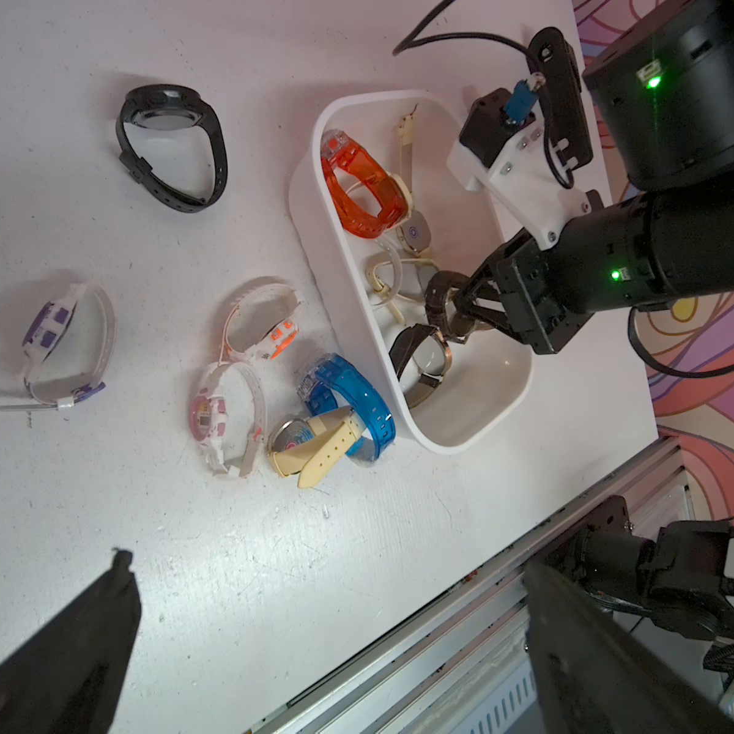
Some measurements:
> From the camera's view, the space between the orange watch at (342, 154) and the black watch at (159, 105) lies on which side of the orange watch at (342, 154), left or right?
left
> Would sliding the orange watch at (342, 154) leftward in the image start closing the horizontal gap to the black watch at (159, 105)?
yes
